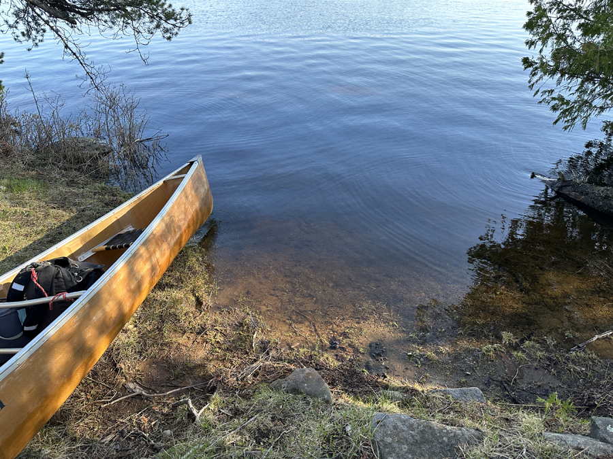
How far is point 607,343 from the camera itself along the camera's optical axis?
4.36 metres

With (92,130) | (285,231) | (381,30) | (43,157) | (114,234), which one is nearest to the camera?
(114,234)

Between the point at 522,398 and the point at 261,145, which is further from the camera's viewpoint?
the point at 261,145

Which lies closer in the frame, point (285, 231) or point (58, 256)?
point (58, 256)

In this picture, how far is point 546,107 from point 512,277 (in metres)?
9.28

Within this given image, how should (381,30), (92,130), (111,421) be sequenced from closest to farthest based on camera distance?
1. (111,421)
2. (92,130)
3. (381,30)

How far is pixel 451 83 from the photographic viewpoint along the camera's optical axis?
14.0 m

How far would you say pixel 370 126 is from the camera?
1130 cm

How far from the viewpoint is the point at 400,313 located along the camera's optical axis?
5020 mm

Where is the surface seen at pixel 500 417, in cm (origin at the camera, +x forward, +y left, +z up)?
(299, -151, -146)

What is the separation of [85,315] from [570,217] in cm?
794

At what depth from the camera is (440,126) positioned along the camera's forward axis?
1120 cm

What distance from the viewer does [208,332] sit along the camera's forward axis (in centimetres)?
454

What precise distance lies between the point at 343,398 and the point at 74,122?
33.4 feet

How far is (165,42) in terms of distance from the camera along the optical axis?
21.2 metres

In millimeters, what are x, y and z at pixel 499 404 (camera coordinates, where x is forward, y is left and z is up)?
(3568, -1791, -1624)

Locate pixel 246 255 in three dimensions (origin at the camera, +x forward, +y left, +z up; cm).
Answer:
(626, 97, -42)

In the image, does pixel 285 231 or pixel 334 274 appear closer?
pixel 334 274

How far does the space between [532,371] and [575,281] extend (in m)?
2.13

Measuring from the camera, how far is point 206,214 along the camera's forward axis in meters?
6.80

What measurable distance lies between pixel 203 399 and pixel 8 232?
14.9 feet

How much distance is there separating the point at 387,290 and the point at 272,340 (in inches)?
74.5

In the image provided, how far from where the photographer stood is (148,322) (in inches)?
181
